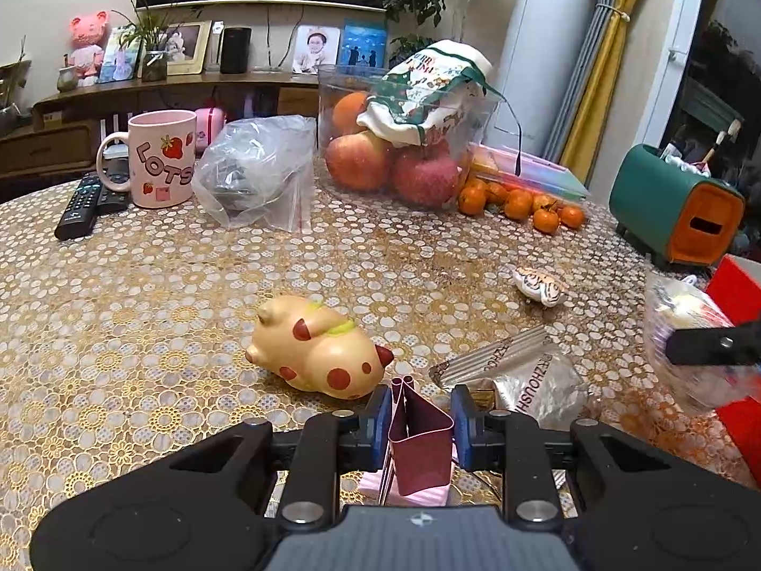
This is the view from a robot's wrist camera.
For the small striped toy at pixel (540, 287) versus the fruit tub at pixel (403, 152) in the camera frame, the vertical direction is down.
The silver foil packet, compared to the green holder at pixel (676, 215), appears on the left side in the image.
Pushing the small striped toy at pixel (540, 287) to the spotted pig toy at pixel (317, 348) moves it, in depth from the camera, closer
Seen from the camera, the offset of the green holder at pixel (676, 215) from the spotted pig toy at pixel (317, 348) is 38.8 centimetres to the right, 13.4 centimetres up and 24.0 centimetres forward.
